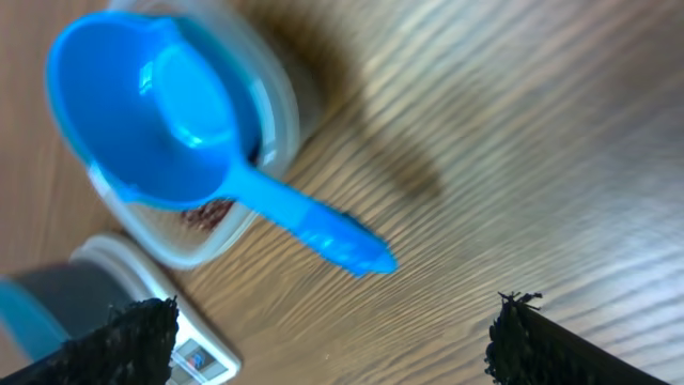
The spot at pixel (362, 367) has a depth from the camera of 0.29 meters.
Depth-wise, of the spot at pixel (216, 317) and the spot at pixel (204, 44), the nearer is the spot at pixel (204, 44).
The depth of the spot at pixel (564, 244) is 0.18 meters.
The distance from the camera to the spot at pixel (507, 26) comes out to 0.16 meters.
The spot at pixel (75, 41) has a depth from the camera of 0.16 meters.
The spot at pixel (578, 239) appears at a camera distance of 0.18 meters.
